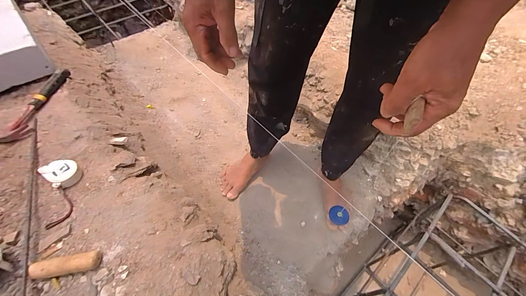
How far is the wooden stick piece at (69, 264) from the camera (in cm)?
46.4
